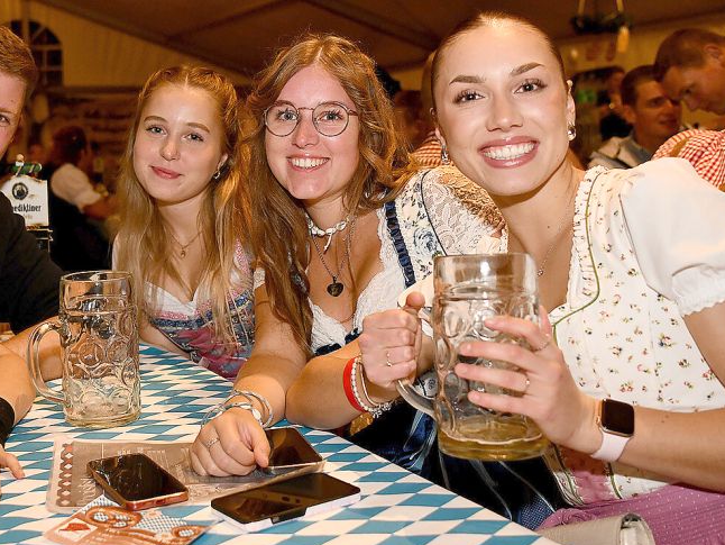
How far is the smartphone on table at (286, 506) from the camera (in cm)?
115.7
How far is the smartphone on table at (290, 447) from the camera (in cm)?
132.5
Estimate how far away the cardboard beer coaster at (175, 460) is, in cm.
132.3
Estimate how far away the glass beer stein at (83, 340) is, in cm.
159.8
